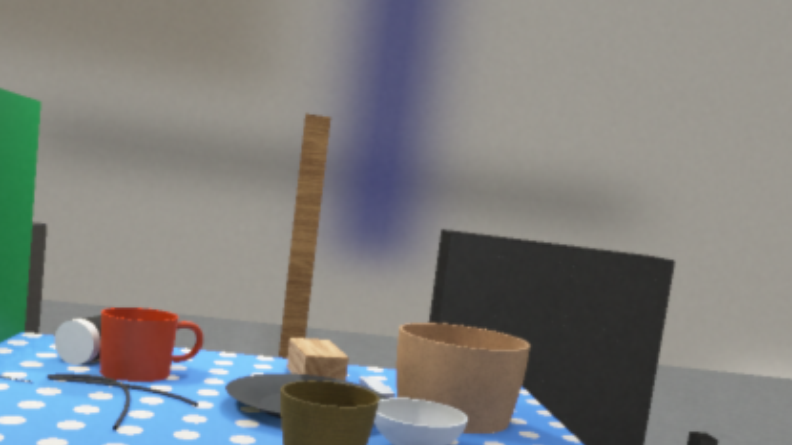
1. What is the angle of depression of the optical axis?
2°
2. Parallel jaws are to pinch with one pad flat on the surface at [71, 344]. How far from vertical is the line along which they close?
90°
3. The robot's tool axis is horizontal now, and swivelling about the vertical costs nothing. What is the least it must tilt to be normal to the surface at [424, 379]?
6°
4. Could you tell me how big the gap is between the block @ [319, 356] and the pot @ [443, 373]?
8.2 centimetres
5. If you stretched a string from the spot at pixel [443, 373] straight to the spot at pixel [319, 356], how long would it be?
21.4 centimetres
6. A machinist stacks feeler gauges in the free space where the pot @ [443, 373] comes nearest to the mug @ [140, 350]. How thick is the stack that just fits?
27.3 centimetres
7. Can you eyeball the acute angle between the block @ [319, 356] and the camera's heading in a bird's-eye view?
19°
